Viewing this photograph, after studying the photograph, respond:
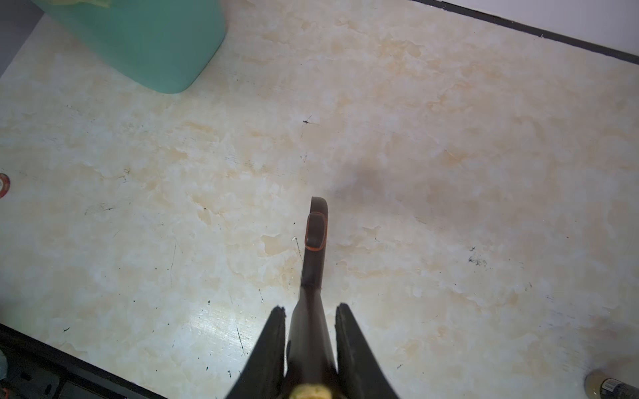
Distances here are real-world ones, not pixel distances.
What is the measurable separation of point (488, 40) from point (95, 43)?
2.029 feet

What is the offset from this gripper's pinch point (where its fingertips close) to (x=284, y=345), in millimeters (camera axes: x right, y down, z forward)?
(-7, -5, -24)

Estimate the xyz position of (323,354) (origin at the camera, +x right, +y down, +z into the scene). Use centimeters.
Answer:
(0.4, 4.6, 6.7)

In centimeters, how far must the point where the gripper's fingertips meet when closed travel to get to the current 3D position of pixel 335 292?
24.4

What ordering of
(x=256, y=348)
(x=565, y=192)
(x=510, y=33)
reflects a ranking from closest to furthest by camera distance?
(x=256, y=348) → (x=565, y=192) → (x=510, y=33)

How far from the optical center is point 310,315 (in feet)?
0.27

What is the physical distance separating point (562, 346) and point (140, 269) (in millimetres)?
597

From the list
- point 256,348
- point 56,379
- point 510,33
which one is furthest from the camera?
point 510,33

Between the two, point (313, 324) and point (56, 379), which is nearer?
point (313, 324)

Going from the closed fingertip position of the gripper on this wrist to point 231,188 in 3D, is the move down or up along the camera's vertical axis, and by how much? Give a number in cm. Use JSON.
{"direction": "up", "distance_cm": 5.2}

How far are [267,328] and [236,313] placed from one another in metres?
0.28

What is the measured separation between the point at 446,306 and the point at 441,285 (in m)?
0.03

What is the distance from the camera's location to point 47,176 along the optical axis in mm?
356

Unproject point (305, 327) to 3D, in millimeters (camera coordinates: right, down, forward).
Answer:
(-2, 45, 78)

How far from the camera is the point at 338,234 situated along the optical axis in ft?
1.10

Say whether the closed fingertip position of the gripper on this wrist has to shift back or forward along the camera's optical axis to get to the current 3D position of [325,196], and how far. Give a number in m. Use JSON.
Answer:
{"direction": "forward", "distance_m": 0.254}

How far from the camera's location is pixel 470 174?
1.165 feet

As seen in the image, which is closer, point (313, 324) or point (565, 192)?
point (313, 324)

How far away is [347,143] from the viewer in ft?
1.20

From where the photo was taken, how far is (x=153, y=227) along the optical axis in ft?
1.11

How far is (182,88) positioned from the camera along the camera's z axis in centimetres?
37.9

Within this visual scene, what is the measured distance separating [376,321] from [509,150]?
0.33 m

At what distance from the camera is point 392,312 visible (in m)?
0.31

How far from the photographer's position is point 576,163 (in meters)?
0.36

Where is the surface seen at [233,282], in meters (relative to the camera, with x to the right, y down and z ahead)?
(-0.110, 0.126, 0.323)

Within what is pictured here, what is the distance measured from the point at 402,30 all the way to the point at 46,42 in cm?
65.7

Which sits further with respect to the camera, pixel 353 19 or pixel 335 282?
pixel 353 19
